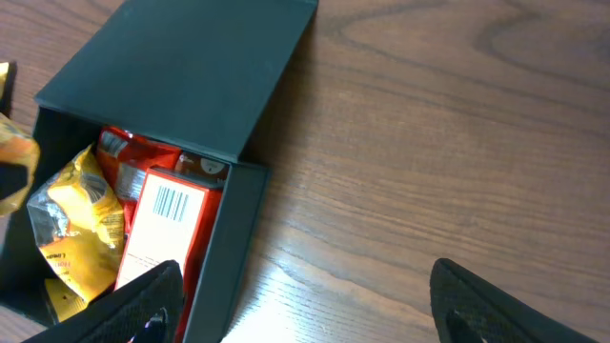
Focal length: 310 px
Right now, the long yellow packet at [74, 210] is 25.6 cm from the gripper tips.
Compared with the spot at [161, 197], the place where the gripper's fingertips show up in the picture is lower.
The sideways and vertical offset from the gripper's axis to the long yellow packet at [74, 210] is 19.5 cm left and 6.9 cm down.
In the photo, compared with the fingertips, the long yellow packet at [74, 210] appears higher.
